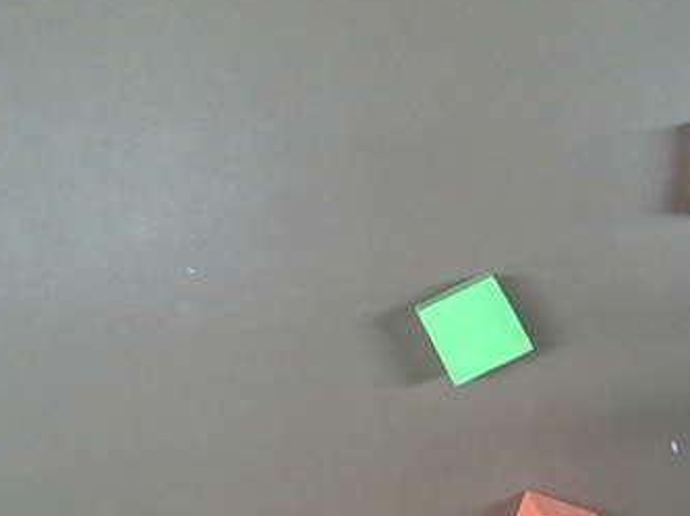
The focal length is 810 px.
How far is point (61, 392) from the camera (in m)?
0.636
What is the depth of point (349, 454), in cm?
64.1
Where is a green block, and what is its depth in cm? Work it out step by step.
Pixel: (477, 334)
Edges: (454, 287), (495, 368)
Size in pixels = √((495 - 454)² + (368 - 287)²) = 91 px
Real size ≈ 6.4 cm
Distance = focal length · real size / size in pixels = 810 · 6.4 / 91 = 57.0 cm
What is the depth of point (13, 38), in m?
0.589
